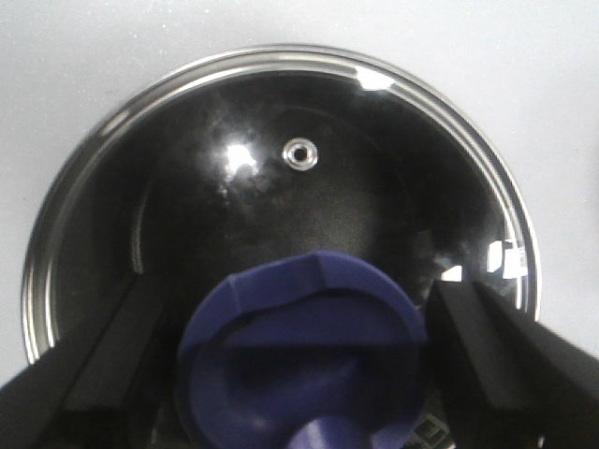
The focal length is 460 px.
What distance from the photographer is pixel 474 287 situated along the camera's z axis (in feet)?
0.348

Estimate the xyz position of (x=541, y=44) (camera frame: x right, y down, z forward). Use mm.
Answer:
(126, -83, 242)

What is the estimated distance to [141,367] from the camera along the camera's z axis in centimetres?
8.0

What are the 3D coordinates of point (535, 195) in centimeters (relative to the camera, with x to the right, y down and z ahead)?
(12.9, -0.5, 25.3)

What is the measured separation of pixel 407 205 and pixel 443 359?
5.78 inches

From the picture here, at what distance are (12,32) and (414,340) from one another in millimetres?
225

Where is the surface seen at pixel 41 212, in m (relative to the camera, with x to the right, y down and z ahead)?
(-0.082, 0.003, 0.146)

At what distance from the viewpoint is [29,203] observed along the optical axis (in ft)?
0.746

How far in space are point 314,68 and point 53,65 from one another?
0.144 m

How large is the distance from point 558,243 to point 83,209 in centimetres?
24.1

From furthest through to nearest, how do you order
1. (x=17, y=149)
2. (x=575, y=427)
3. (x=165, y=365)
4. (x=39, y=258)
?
(x=17, y=149) > (x=39, y=258) > (x=165, y=365) > (x=575, y=427)

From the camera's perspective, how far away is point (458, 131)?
0.500 feet

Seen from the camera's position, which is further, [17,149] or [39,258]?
[17,149]

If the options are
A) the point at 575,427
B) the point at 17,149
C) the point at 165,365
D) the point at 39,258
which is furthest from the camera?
the point at 17,149

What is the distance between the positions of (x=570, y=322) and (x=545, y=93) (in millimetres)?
131

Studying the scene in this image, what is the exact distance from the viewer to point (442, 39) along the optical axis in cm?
23.6

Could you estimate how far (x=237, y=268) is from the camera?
0.235 metres

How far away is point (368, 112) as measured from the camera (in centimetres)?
15.7

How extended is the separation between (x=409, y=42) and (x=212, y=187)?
0.405ft

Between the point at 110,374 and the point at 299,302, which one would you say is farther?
the point at 299,302

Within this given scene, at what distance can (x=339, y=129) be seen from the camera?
0.231 m

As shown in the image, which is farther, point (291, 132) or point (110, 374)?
point (291, 132)

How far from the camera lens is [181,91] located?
144 millimetres
